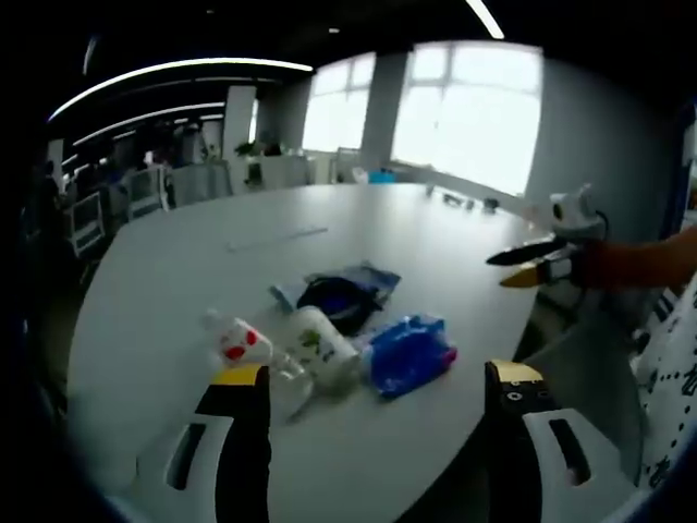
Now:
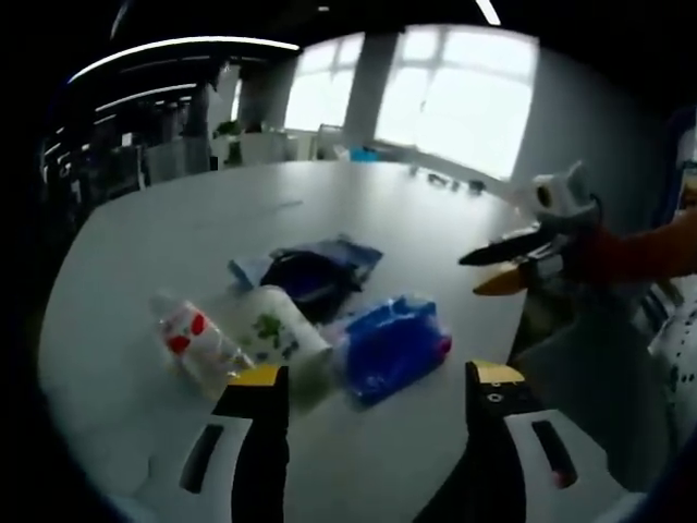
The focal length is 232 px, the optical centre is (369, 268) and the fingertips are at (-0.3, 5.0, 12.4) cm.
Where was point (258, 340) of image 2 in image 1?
[303, 349]
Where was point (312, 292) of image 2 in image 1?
[342, 311]
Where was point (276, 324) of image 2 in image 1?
[317, 336]
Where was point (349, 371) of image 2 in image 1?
[372, 374]
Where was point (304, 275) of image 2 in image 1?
[334, 297]
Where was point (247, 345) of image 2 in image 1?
[294, 353]
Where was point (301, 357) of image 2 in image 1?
[335, 362]
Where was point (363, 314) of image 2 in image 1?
[383, 329]
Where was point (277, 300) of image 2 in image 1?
[317, 317]
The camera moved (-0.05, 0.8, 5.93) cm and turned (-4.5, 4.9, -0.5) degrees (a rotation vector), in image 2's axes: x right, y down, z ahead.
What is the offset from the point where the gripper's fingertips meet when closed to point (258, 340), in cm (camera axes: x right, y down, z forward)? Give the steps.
In image 1: (303, 349)
Lens distortion: too large to triangulate
Depth ≈ 16.6 cm
Right of the camera ≈ -9.0 cm
Down from the camera ≈ 5.8 cm
Offset = (right, down, depth) − fingertips = (-9.0, 5.8, 16.6) − (-0.3, 5.0, 12.4) = (-8.7, 0.8, 4.2) cm
Between the fingers? no
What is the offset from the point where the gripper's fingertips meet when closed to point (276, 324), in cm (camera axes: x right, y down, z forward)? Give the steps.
In image 1: (317, 336)
Lens distortion: too large to triangulate
Depth ≈ 17.4 cm
Right of the camera ≈ -7.7 cm
Down from the camera ≈ 4.5 cm
Offset = (right, down, depth) − fingertips = (-7.7, 4.5, 17.4) − (-0.3, 5.0, 12.4) = (-7.4, -0.5, 5.0) cm
Between the fingers? no
